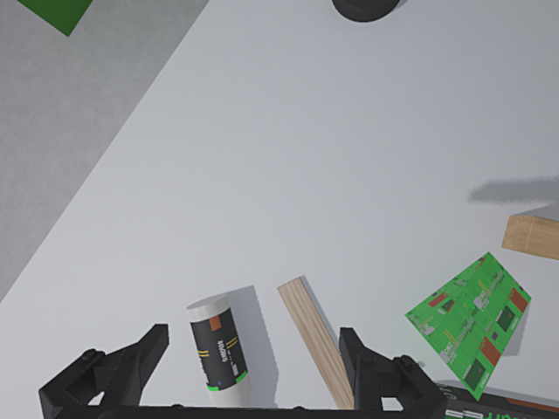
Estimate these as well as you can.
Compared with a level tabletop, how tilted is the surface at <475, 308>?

30°.

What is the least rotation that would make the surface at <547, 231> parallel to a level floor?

0°.

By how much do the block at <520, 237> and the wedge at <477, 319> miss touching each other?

12 millimeters.

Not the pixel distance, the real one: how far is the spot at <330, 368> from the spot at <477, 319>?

169 millimeters.

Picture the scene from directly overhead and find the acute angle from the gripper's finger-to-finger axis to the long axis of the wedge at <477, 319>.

41°.

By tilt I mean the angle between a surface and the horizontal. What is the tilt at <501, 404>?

90°.

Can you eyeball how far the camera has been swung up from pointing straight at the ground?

8°.

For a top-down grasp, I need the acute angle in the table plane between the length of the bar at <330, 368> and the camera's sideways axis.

62°.

